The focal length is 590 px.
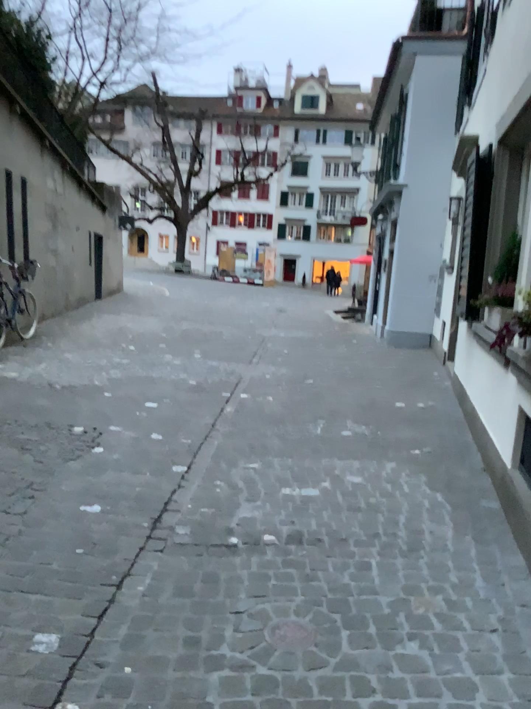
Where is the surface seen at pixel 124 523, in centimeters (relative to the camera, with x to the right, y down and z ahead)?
(-68, 86, 286)

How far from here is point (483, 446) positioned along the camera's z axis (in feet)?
13.3

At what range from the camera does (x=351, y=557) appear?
258 centimetres

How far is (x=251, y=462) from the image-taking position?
380cm

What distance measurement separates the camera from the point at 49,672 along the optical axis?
181 centimetres

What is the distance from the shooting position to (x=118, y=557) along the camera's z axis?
2543 mm

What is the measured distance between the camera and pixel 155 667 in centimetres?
185

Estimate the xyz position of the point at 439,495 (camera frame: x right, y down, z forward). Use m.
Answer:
(0.98, 0.83, 3.28)

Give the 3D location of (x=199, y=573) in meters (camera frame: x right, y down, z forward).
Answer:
(-0.27, 0.94, 2.43)

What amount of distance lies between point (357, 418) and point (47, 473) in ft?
7.95

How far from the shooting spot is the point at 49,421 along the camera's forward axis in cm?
442

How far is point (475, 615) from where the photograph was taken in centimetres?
214

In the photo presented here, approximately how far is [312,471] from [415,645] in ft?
5.65

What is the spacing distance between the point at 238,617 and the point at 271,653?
23 cm

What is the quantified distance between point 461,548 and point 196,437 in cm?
213

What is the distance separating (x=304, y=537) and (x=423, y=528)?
0.59 m

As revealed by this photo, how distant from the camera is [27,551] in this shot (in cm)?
251

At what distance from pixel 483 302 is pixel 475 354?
47cm
